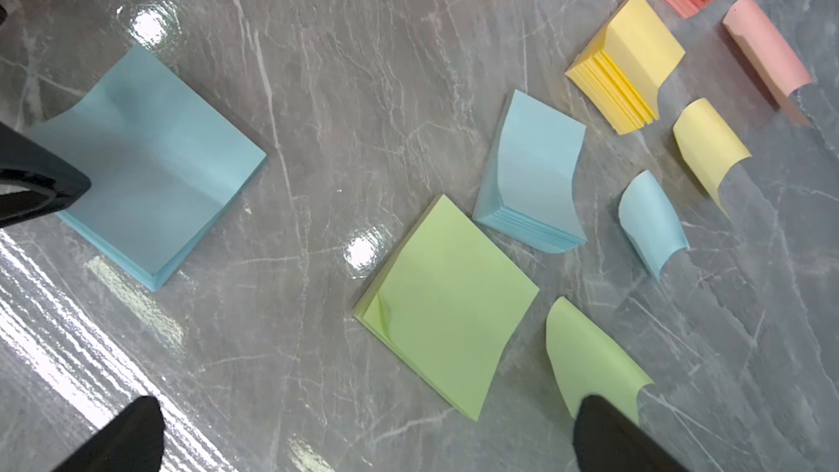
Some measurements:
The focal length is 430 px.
Prompt: To protect a centred gripper from the curled blue page at (650, 223), on which side should a bumper pad go, right or left?
Response: Right

Prompt: If someone accidentally deleted half the image and the curled yellow page at (714, 149) vanished, which half went, right or left?
Response: Right

Prompt: If the curled blue page at (650, 223) and the green page at (443, 304) swapped places, which one would move rightward in the picture, the green page at (443, 304) or the curled blue page at (650, 223)?
Response: The green page

Prompt: If the curled yellow page at (714, 149) were turned to face the green page at (443, 304), would it be facing to the left or right in the photo?
Response: Left

